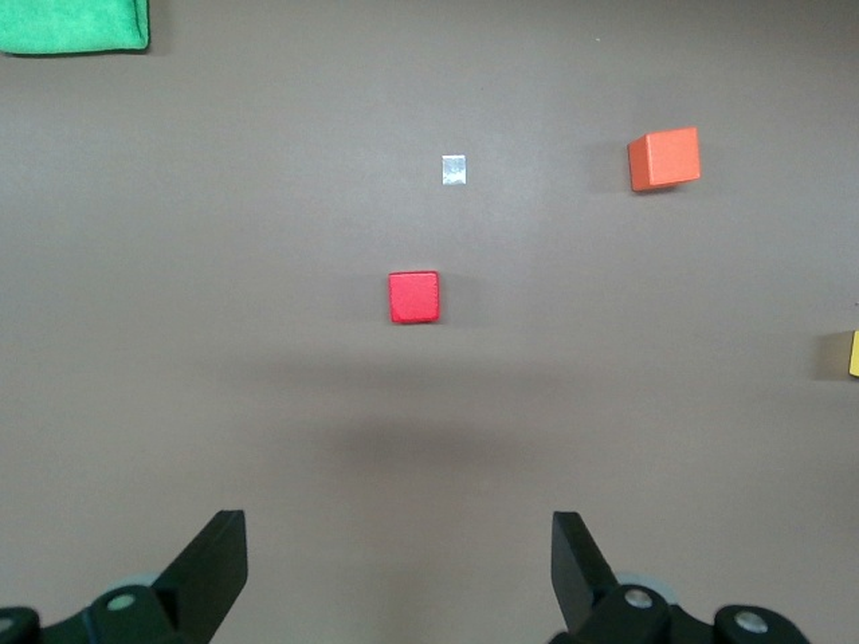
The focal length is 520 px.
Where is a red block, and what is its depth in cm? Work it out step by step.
Pixel: (412, 291)
Edge pixels: (414, 271), (414, 322)
Size in pixels = 322 - 271 = 51 px
True size: about 5.1 cm
Distance = focal length * true size / size in pixels = 520 * 5.1 / 51 = 52.0 cm
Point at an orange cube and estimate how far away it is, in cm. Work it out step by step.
Pixel: (663, 157)
Edge pixels: (661, 132), (668, 185)
Size in pixels = sqrt((668 - 661)^2 + (185 - 132)^2) = 53 px
True size: about 5.1 cm
Distance = focal length * true size / size in pixels = 520 * 5.1 / 53 = 50.0 cm
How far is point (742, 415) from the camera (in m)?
0.581
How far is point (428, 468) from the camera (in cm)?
59.1
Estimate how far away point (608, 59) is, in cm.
53.0
